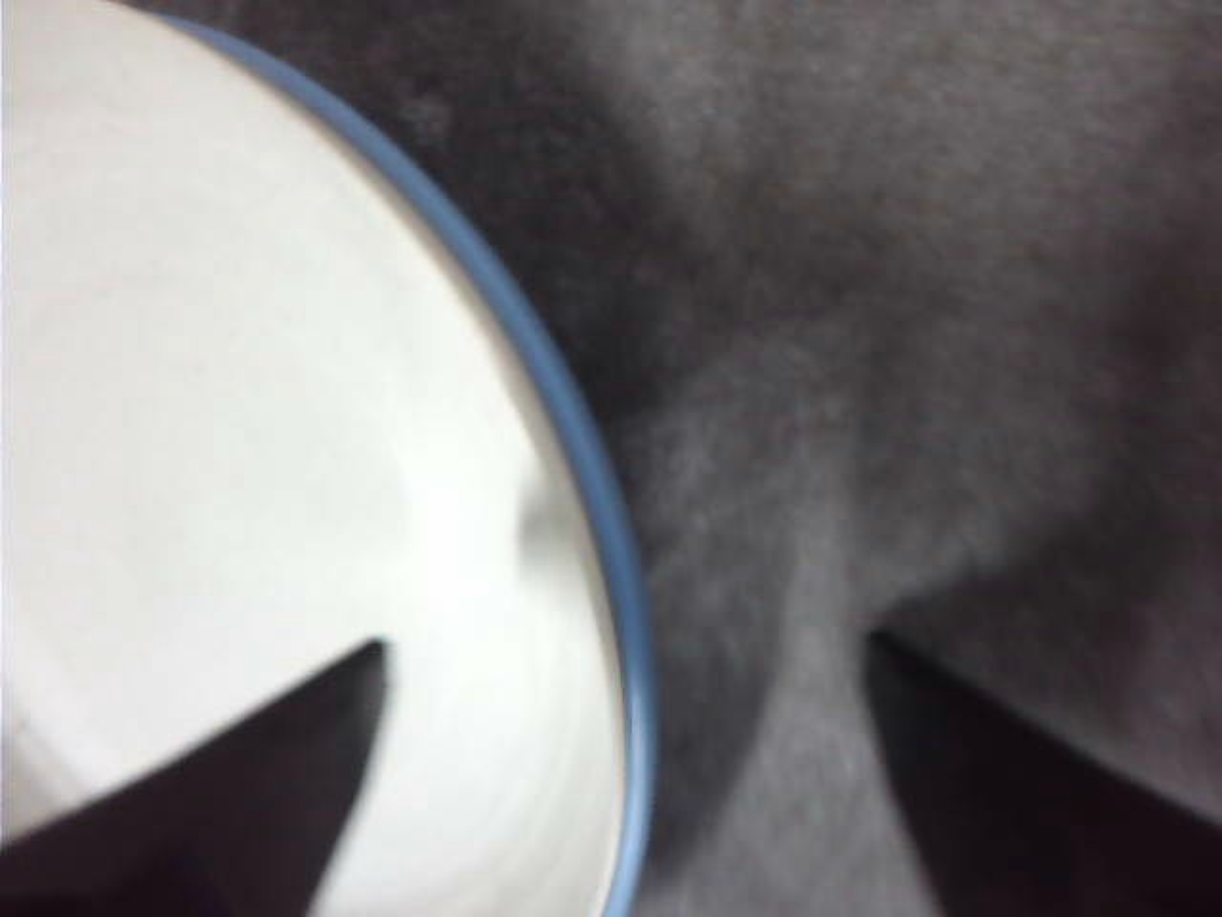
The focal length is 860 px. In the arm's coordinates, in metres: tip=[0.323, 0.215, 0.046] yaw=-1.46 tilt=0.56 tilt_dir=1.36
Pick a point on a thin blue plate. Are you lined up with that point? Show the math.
Thin blue plate: pixel (545, 363)
Where the gripper would land: (633, 662)
Gap right in the image: about -0.013 m
Gap up in the image: about 0.042 m
Image right, in the arm's axes = (cos(yaw), sin(yaw)) = (cos(-1.46), sin(-1.46)) = (0.111, -0.994)
Image up, in the arm's axes = (-sin(yaw), cos(yaw)) = (0.994, 0.111)
Move = gap right * image right + gap up * image up = -0.013 * (0.111, -0.994) + 0.042 * (0.994, 0.111) = (0.040, 0.018) m
Target = tip + move = (0.323, 0.215) + (0.040, 0.018) = (0.363, 0.233) m
Length of the move = sqrt(0.040^2 + 0.018^2) = 0.044 m
Lined up (within 0.02 m)? 0.044 >= 0.02, so no
